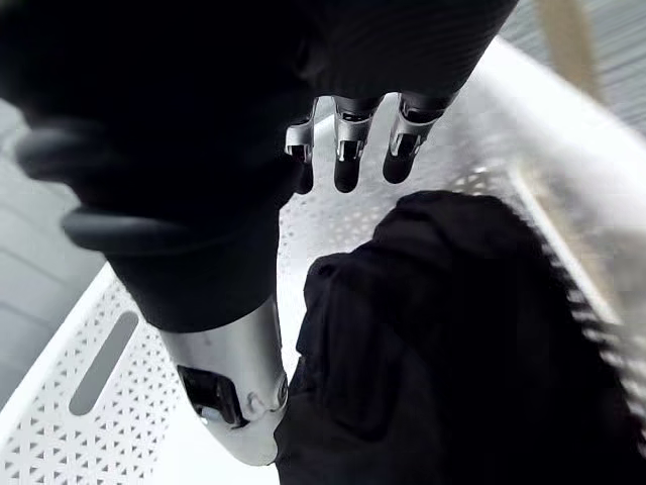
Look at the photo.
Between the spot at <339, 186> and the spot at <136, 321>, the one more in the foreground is the spot at <339, 186>.
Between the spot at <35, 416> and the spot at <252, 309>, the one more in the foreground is the spot at <252, 309>.
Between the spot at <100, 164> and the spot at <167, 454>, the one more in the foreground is the spot at <100, 164>.
